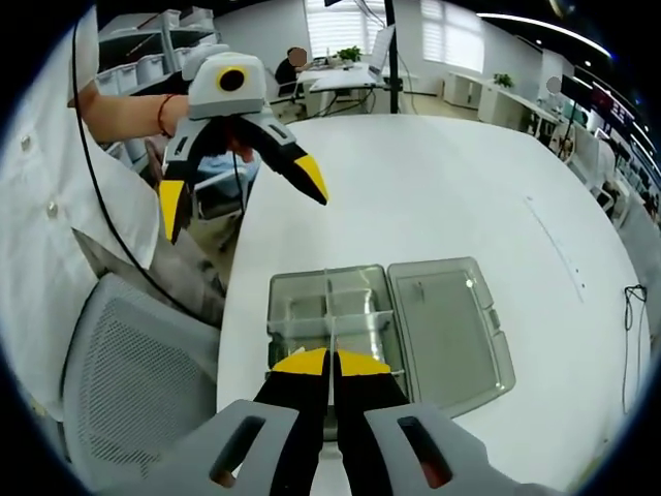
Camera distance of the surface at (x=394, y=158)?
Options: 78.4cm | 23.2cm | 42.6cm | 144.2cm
42.6cm
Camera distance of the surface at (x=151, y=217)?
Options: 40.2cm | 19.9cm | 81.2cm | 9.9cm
19.9cm
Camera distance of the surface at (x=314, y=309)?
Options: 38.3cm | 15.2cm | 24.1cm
24.1cm
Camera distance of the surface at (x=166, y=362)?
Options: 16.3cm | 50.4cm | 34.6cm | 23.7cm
16.3cm
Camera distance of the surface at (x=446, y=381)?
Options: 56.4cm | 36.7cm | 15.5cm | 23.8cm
15.5cm
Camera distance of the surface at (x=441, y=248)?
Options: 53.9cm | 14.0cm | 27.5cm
27.5cm
